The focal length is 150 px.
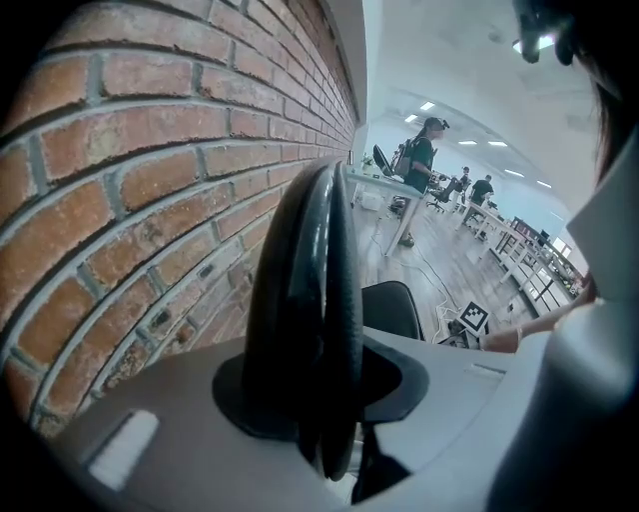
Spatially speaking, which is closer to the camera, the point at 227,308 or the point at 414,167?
the point at 227,308

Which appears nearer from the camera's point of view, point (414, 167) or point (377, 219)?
point (414, 167)

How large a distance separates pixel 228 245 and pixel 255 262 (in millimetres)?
124

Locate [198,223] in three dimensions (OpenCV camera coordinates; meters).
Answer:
(-0.182, -0.045, 0.189)

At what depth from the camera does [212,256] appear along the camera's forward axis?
0.234 m

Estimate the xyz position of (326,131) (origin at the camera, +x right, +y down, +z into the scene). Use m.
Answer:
(0.039, -0.624, 0.646)

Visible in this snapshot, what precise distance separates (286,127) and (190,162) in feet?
0.941

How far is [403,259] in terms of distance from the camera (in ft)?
5.558

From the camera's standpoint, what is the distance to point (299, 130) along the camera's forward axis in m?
0.389

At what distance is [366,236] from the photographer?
1.934 metres

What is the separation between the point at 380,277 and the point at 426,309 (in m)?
0.529

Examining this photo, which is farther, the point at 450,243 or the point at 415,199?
the point at 450,243

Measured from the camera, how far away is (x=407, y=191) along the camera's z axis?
1.181m

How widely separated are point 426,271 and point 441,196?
11.252ft

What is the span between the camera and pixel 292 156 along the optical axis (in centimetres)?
40.9

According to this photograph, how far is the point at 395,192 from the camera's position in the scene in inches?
47.95

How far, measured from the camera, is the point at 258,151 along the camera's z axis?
0.263 metres
